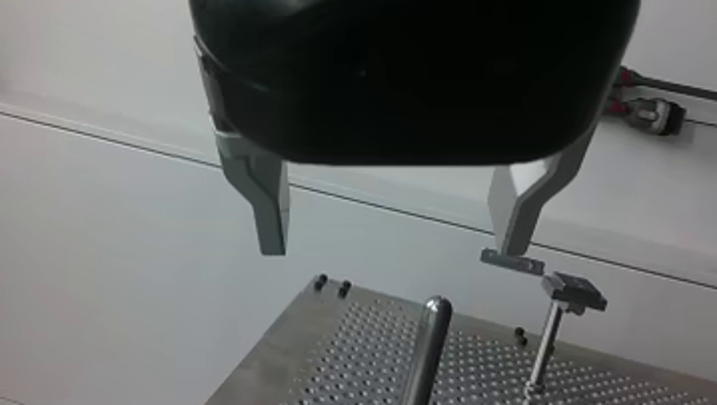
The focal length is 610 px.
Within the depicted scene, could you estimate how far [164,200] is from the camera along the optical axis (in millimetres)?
1268

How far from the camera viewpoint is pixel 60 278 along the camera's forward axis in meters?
1.343

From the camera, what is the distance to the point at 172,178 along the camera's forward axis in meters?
1.256

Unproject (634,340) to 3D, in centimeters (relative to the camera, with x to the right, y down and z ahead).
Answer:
(52.0, 26.0, 115.5)

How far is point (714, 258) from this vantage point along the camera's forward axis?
4.296 feet

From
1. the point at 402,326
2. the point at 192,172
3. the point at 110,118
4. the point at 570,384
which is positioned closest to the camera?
the point at 570,384

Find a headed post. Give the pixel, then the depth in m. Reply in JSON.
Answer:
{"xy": [546, 350], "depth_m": 0.565}

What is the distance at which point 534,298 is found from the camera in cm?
117.6

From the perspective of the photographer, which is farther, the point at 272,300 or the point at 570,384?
the point at 272,300

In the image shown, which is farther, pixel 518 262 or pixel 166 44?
pixel 166 44

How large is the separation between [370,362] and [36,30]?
4.577ft

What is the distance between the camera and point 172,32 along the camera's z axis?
147.3cm

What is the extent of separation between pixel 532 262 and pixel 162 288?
77.2cm

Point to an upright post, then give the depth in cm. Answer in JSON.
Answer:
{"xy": [424, 362], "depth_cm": 24.9}

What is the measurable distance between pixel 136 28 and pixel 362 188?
0.714 metres

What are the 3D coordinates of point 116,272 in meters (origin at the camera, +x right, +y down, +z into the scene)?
(-0.528, 0.153, 1.318)

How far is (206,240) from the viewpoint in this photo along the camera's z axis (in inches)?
49.99

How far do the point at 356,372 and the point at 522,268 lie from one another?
2.348 ft

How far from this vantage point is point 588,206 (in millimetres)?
1381
